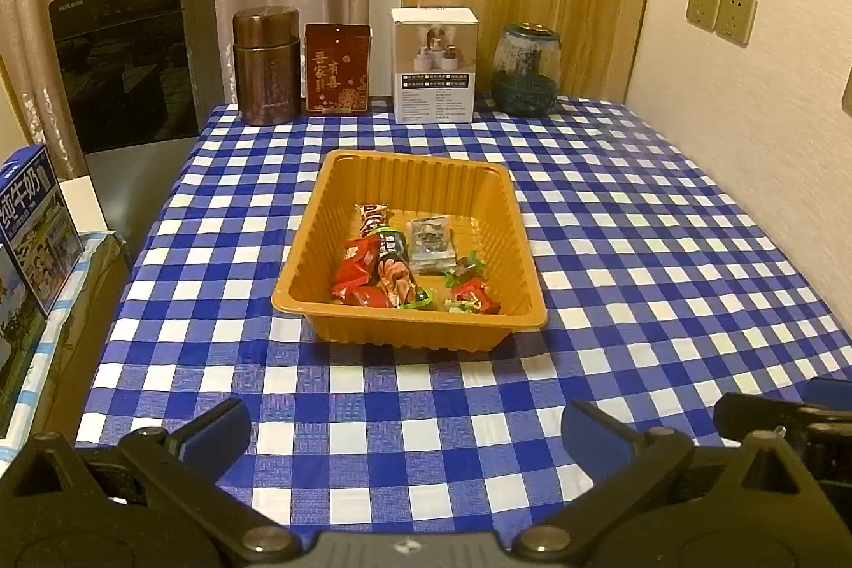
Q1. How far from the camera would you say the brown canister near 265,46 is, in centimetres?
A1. I'd say 67.3 cm.

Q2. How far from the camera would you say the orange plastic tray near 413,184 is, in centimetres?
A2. I'd say 56.2 cm.

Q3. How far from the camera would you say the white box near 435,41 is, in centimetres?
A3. I'd say 68.2 cm.

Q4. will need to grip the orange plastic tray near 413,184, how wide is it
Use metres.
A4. Approximately 0.214 m.

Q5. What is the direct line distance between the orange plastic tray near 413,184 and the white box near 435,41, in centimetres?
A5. Roughly 29.4 cm.

